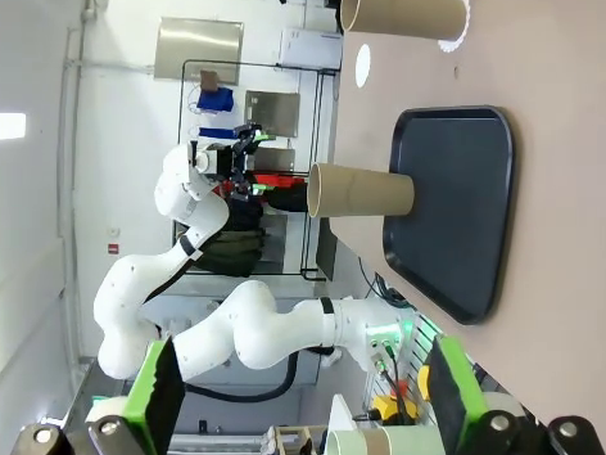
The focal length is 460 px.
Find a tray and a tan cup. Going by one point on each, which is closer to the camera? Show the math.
Tray: at (456, 152), depth ~ 59.0 cm
Tan cup: at (342, 190), depth ~ 68.1 cm
Depths: 59.0 < 68.1
Closer to the camera: tray
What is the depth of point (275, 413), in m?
5.029
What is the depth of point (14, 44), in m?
2.611
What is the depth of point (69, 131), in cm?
389.0
